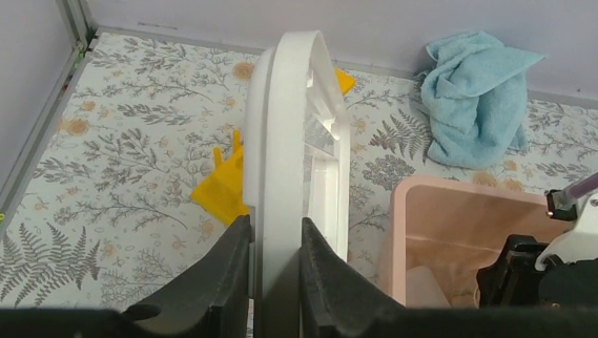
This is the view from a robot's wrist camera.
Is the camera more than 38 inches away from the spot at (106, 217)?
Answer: nope
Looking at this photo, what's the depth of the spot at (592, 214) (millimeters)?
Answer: 328 millimeters
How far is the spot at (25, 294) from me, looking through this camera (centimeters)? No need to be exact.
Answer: 48 centimeters
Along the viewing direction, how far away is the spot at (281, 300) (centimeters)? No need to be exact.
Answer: 12 centimeters
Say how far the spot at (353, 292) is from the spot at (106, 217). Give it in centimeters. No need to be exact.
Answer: 52 centimeters
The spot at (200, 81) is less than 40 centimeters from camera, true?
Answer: nope
